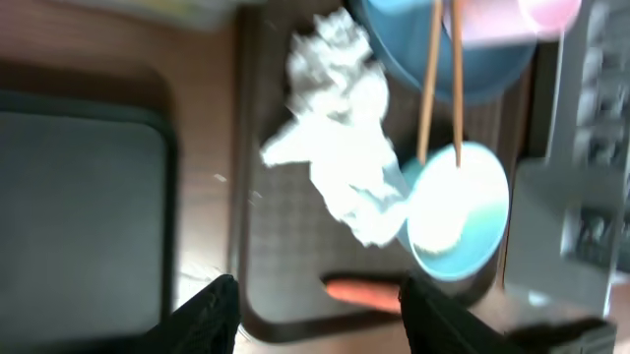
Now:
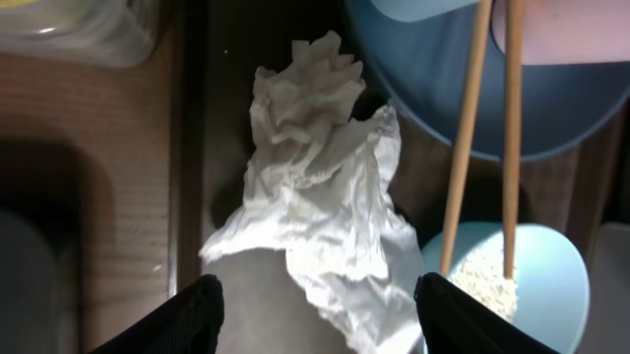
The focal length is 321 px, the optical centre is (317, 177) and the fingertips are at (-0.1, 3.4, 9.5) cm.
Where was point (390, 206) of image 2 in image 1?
[382, 133]
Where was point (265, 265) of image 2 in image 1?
[295, 177]
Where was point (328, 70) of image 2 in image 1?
[344, 33]
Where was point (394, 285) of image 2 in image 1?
[386, 184]
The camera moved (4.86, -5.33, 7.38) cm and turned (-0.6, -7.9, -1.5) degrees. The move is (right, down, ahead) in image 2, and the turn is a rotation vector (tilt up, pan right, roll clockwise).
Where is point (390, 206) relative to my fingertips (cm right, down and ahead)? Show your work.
Same point in image 1: (382, 133)
Lens distortion: small
Corrected for the turn = (382, 133) rotated by (0.6, 7.9, 1.5) degrees = (431, 130)
Shift in y = 130 − 206 = -76 px
Pixels from centre = 130 − 177 = -47 px
Depth = (focal length × move down − pixels from centre × move ahead) / shift = (321 × (-5.33) − (-47) × 7.38) / (-76) = (-1710.93 − (-346.86)) / (-76) = -1364.07 / (-76) = 17.9 cm
Right of the camera = (x − centre x) × depth / focal length = (390 − 317) × 17.9 / 321 = 4.1 cm
Down from the camera = (y − centre y) × depth / focal length = (206 − 177) × 17.9 / 321 = 1.6 cm
Offset = (right, down, depth) − fingertips = (4.1, 1.6, 17.9) − (-0.1, 3.4, 9.5) = (4.2, -1.8, 8.4) cm
Would closing now pinch that exact spot? no
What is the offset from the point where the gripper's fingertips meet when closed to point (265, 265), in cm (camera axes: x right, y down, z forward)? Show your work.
Same point in image 1: (295, 177)
Lens distortion: small
Corrected for the turn = (295, 177) rotated by (0.6, 7.9, 1.5) degrees = (339, 174)
Shift in y = 174 − 265 = -91 px
Pixels from centre = 174 − 177 = -3 px
Depth = (focal length × move down − pixels from centre × move ahead) / shift = (321 × (-5.33) − (-3) × 7.38) / (-91) = (-1710.93 − (-22.14)) / (-91) = -1688.79 / (-91) = 18.6 cm
Right of the camera = (x − centre x) × depth / focal length = (265 − 317) × 18.6 / 321 = -3.0 cm
Down from the camera = (y − centre y) × depth / focal length = (265 − 177) × 18.6 / 321 = 5.1 cm
Offset = (right, down, depth) − fingertips = (-3.0, 5.1, 18.6) − (-0.1, 3.4, 9.5) = (-2.9, 1.7, 9.1) cm
Would closing now pinch that exact spot? no
